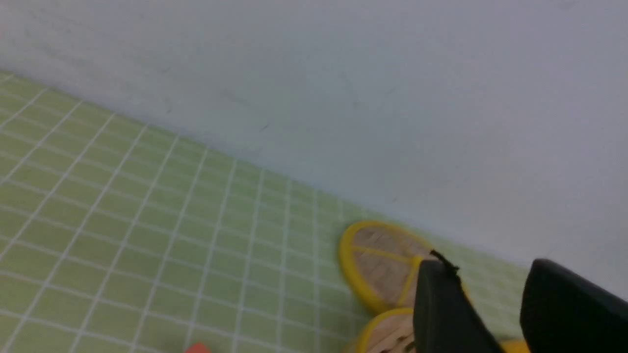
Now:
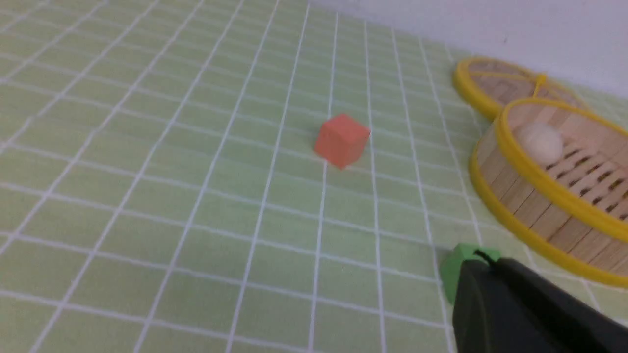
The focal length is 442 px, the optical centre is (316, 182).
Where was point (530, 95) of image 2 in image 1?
[403, 283]
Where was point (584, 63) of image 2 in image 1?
[465, 226]
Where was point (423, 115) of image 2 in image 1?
[296, 308]
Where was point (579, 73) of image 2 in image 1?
[460, 234]
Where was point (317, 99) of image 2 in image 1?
[183, 296]
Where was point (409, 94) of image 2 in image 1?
[288, 277]
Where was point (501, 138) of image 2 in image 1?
out of view
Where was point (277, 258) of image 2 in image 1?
out of view
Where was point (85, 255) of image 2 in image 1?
out of view
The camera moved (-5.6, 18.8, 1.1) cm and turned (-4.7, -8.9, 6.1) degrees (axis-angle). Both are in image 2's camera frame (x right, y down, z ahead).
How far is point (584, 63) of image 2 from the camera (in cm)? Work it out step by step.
In image 1: (465, 226)
Lens distortion: small
Corrected for the turn = (465, 226) rotated by (4.7, 8.9, -6.1) degrees = (548, 170)
Parallax in y = 170 - 63 = 107 px
Pixels from centre = 170 - 182 = -12 px
Depth = (focal length * move down - pixels from centre * move ahead) / parallax = (442 * 18.8 - (-12) * 1.1) / 107 = (8309.6 - (-13.2)) / 107 = 8322.8 / 107 = 77.8 cm
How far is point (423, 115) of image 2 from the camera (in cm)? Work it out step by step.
In image 1: (296, 308)
Lens distortion: small
Corrected for the turn = (296, 308) rotated by (4.7, 8.9, -6.1) degrees = (376, 268)
Parallax in y = 268 - 115 = 153 px
Pixels from centre = 268 - 182 = 86 px
Depth = (focal length * move down - pixels from centre * move ahead) / parallax = (442 * 18.8 - 86 * 1.1) / 153 = (8309.6 - 94.6) / 153 = 8215 / 153 = 53.7 cm
